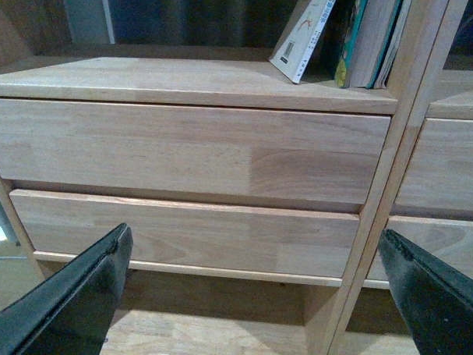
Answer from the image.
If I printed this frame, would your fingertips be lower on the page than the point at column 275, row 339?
No
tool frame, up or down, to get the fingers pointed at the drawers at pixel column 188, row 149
Down
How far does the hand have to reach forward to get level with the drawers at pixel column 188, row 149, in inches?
11.9 in
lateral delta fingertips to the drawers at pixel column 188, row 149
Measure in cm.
Left by 6.0 cm
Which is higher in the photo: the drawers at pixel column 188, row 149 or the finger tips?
The drawers at pixel column 188, row 149
